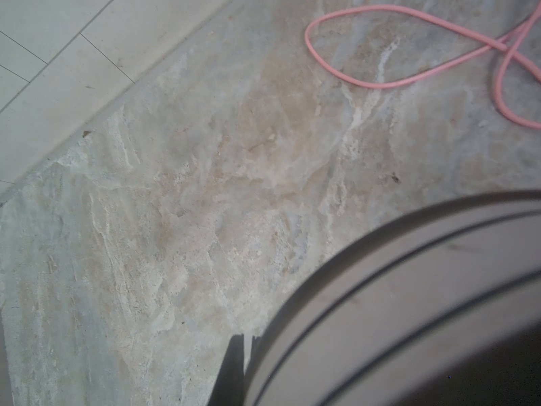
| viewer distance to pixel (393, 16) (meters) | 0.255 |
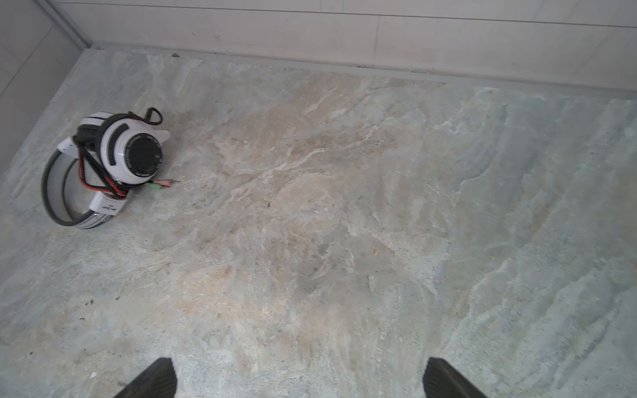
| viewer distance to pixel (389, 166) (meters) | 0.427 |
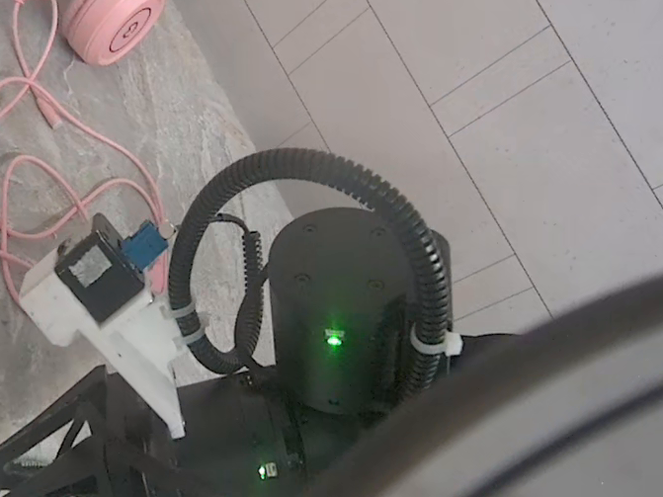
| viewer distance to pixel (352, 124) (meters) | 0.809 |
